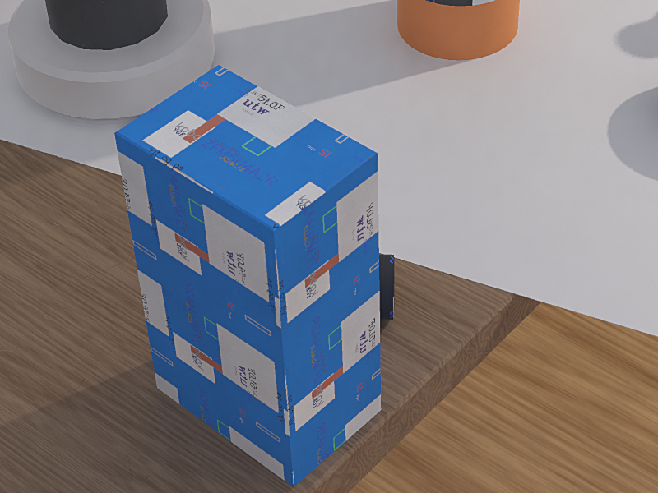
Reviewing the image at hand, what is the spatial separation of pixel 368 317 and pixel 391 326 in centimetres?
9.5

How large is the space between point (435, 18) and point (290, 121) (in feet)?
0.992

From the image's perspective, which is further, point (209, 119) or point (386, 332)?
point (386, 332)

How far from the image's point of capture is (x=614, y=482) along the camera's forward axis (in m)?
1.557

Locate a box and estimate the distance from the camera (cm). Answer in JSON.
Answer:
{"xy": [257, 268], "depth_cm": 61.5}

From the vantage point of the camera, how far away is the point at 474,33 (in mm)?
921

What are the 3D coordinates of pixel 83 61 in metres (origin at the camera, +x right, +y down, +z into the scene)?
(-0.143, -0.108, 0.887)

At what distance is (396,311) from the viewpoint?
0.783 meters

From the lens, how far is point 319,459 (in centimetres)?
71.0

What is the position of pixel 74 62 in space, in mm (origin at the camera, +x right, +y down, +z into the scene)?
(-148, -107, 887)

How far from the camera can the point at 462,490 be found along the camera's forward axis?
1.555 metres

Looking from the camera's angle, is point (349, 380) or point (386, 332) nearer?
point (349, 380)

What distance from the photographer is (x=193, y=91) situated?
25.76 inches

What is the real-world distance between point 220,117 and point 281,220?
0.070 metres

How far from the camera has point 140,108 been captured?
897 millimetres

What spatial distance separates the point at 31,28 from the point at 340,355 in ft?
1.138

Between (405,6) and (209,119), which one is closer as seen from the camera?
(209,119)

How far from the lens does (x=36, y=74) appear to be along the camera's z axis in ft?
2.926
